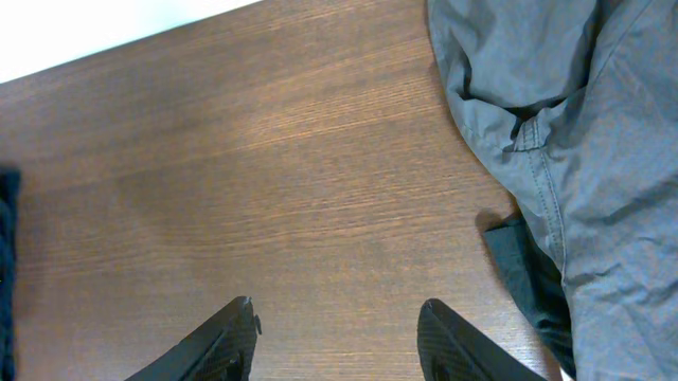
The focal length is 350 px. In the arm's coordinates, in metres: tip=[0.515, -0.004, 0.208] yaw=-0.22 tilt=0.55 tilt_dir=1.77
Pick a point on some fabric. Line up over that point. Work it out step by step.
Fabric: pixel (558, 68)
Spot straight below the gripper: (395, 245)
Gap right in the picture ~ 0.120 m
Gap up in the picture ~ 0.133 m
Picture right, in the arm's axes = (cos(yaw), sin(yaw)) = (cos(-0.22), sin(-0.22)) = (0.976, -0.218)
Picture up, in the arm's axes = (-sin(yaw), cos(yaw)) = (0.218, 0.976)
Move = gap right * picture right + gap up * picture up = 0.120 * (0.976, -0.218) + 0.133 * (0.218, 0.976) = (0.146, 0.104) m
New position = tip + move = (0.515, -0.004) + (0.146, 0.104) = (0.661, 0.100) m
Distance to move = sqrt(0.146**2 + 0.104**2) = 0.179 m
Lined up already (within 0.02 m)? 0.179 >= 0.02, so no
